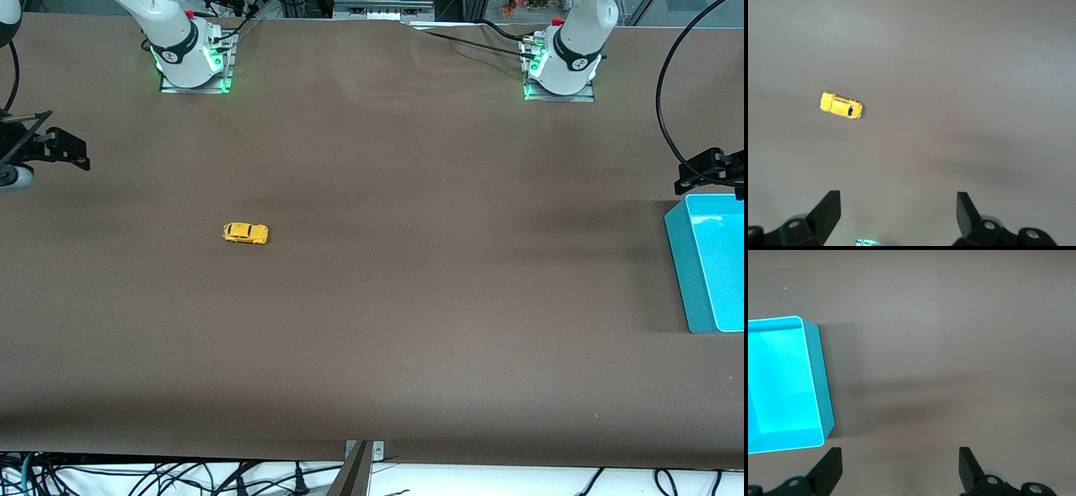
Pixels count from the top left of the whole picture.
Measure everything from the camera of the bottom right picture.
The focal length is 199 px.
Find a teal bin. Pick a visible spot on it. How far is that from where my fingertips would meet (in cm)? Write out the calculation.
Where the fingertips would meet: pixel (901, 450), depth ≈ 16.4 cm
Teal bin: pixel (820, 383), depth ≈ 51.2 cm
Ahead = object depth − fingertip depth = 51.2 − 16.4 = 34.8 cm
Right of the fingertips ≈ -23.2 cm
Down from the fingertips ≈ -4.1 cm
Straight-line distance = √(ahead² + right² + down²) = √(34.8² + (-23.2)² + (-4.1)²) = 42.0 cm
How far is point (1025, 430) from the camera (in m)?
0.62
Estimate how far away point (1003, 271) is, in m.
0.53
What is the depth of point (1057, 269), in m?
0.53
